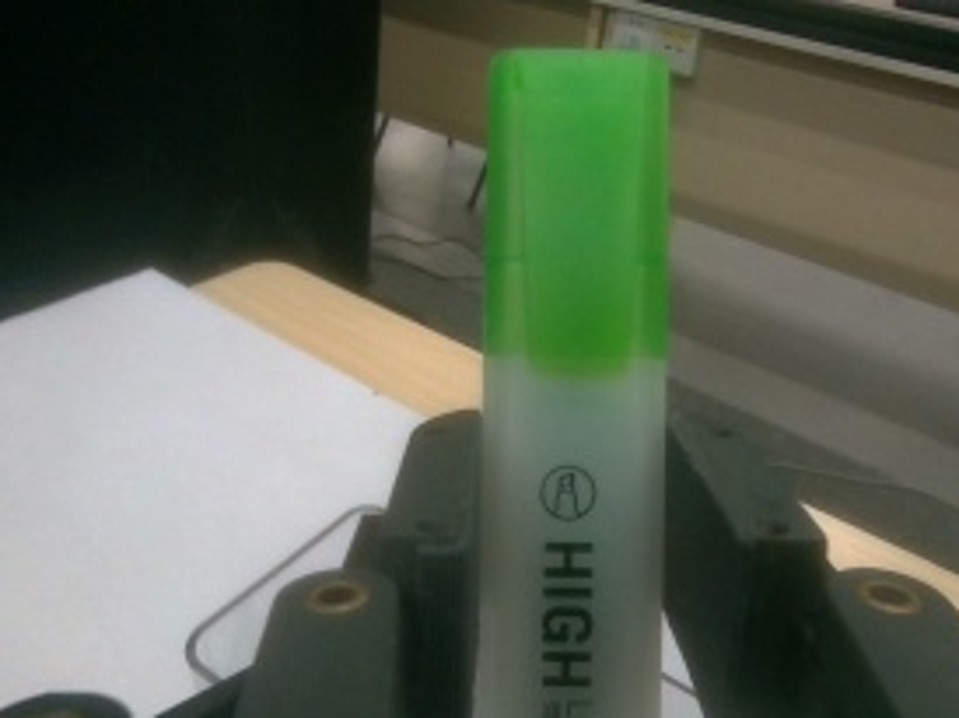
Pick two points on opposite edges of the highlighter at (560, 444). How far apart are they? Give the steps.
Physical size: about 1.9 cm
Endpoints: (484, 443), (662, 447)
Size in pixels = sqrt((662 - 484)^2 + (447 - 443)^2) = 178 px
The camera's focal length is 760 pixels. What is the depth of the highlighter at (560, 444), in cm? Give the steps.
Distance from the camera = focal length * physical size / size in pixels = 760 * 1.9 / 178 = 8.1 cm
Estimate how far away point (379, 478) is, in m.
0.359
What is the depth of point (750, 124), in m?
1.396
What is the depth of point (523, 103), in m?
0.081
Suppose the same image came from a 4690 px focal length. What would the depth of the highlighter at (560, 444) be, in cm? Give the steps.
Distance from the camera = focal length * physical size / size in pixels = 4690 * 1.9 / 178 = 50.1 cm
